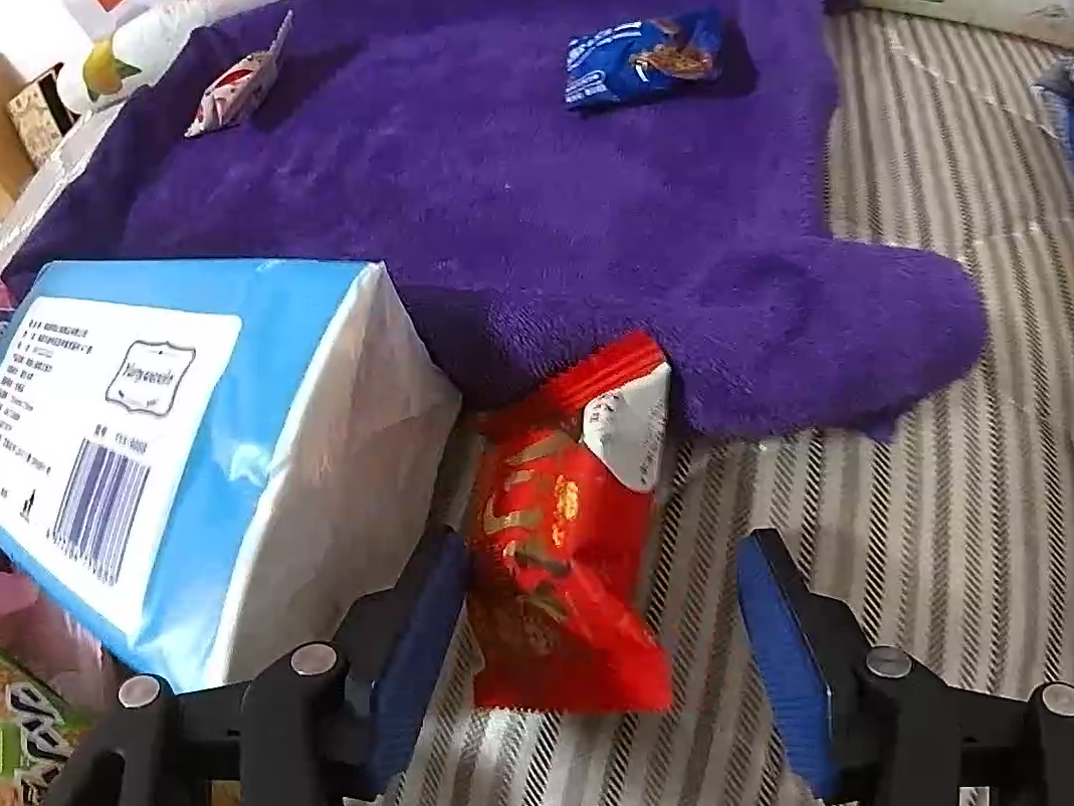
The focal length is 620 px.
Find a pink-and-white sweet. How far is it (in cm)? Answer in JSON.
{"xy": [233, 85], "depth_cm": 23.2}
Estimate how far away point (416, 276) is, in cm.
17.8
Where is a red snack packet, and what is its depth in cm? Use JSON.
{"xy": [562, 552], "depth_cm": 10.1}
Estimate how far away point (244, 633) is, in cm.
7.9
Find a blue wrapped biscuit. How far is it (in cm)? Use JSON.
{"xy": [642, 55], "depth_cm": 19.5}
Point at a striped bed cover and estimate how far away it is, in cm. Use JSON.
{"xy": [1019, 277], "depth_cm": 15.3}
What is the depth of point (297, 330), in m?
0.099
